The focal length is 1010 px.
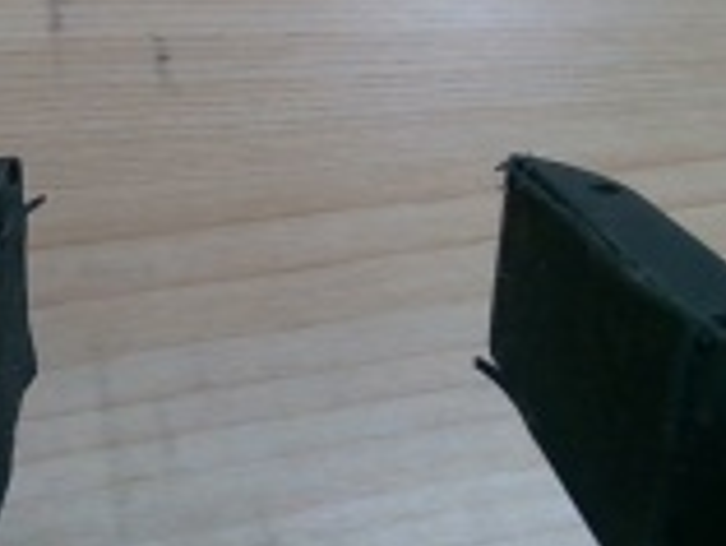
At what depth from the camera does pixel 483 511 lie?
6.53 inches

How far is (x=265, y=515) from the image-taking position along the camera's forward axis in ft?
0.51

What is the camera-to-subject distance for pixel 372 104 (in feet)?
0.67

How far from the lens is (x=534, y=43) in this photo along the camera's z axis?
225 mm

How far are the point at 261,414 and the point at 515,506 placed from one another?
42 millimetres

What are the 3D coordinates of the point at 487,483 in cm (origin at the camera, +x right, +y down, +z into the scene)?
(1.8, 3.3, 16.8)

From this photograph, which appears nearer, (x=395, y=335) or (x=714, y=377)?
(x=714, y=377)

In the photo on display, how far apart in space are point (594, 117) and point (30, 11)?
11.8cm

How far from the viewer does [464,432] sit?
17.2 centimetres

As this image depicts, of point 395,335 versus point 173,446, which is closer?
point 173,446

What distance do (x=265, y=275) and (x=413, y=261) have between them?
2.7 cm

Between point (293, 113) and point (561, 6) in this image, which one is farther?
point (561, 6)

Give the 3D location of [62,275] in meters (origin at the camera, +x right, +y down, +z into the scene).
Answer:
(-0.051, 0.001, 0.167)

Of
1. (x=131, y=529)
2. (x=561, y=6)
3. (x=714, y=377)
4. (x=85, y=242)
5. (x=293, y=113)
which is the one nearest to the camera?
(x=714, y=377)

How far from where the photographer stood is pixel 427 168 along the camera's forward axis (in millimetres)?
200

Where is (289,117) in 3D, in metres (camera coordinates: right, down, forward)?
(-0.015, -0.030, 0.197)

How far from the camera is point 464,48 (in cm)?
22.0

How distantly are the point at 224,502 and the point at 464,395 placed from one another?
0.148ft

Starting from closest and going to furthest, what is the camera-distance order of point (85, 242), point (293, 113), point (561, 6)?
point (85, 242) < point (293, 113) < point (561, 6)

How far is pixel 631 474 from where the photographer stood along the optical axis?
84mm

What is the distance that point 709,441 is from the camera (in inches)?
3.13

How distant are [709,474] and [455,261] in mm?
110

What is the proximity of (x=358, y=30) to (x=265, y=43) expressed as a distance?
2.1cm
